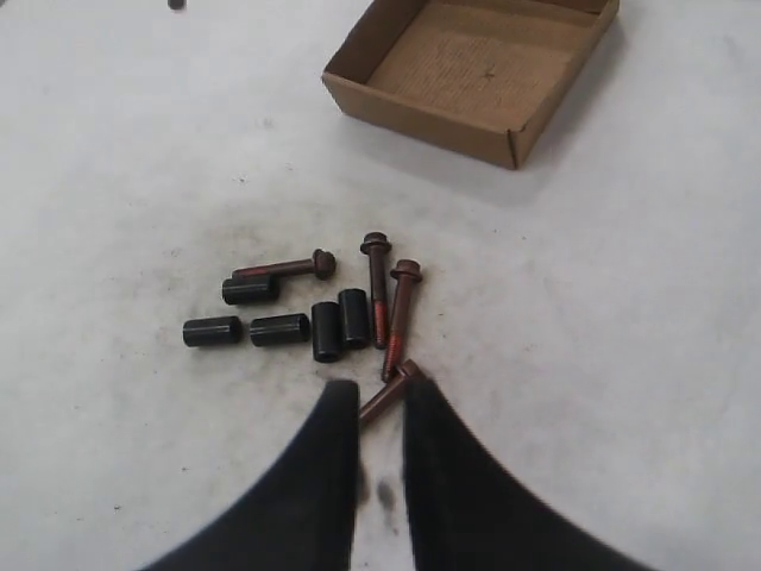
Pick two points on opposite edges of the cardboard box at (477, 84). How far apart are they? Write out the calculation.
Actual size: about 16.7 cm
Edges: (325, 84), (571, 84)
Apparent size = 571 - 325 = 246 px
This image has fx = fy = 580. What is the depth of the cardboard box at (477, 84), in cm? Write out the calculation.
Distance = focal length * actual size / apparent size = 580 * 16.7 / 246 = 39.4 cm
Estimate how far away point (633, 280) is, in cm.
32.3
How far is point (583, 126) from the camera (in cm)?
38.0
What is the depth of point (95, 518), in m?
0.348
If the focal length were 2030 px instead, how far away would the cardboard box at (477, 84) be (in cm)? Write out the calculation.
Distance = focal length * actual size / apparent size = 2030 * 16.7 / 246 = 137.8 cm
